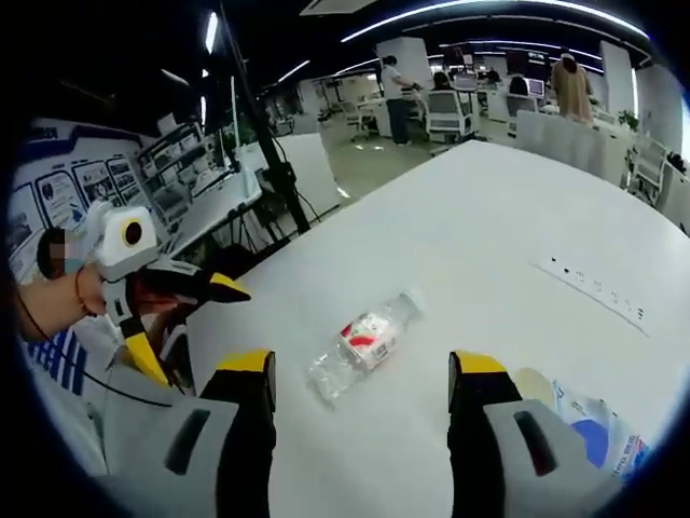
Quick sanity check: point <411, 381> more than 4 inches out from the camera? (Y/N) Y
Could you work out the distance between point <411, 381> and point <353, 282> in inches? 7.6
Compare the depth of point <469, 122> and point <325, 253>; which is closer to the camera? point <325, 253>
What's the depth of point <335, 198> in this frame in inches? 84.6
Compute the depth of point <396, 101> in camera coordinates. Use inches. 117.0
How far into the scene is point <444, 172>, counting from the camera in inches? 24.4
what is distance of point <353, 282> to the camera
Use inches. 15.0
